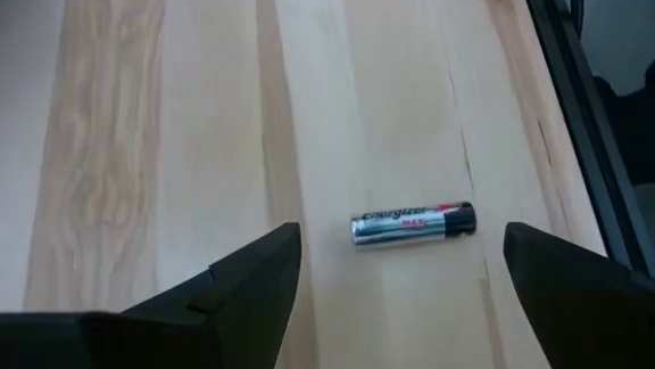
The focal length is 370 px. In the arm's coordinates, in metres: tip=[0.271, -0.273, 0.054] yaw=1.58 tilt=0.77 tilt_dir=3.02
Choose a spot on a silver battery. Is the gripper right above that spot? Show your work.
Silver battery: pixel (412, 223)
Going straight down, the gripper lands at: (379, 270)
Error right in the image: about 0.011 m
Error up in the image: about 0.016 m
Image right, in the arm's axes = (cos(yaw), sin(yaw)) = (cos(1.58), sin(1.58)) = (-0.009, 1.000)
Image up, in the arm's axes = (-sin(yaw), cos(yaw)) = (-1.000, -0.009)
Move = error right * image right + error up * image up = 0.011 * (-0.009, 1.000) + 0.016 * (-1.000, -0.009) = (-0.016, 0.011) m
Goal = tip + move = (0.271, -0.273) + (-0.016, 0.011) = (0.255, -0.262) m
Distance to move = sqrt((-0.016)^2 + 0.011^2) = 0.019 m
Lined up (within 0.02 m)? 0.019 < 0.02, so yes
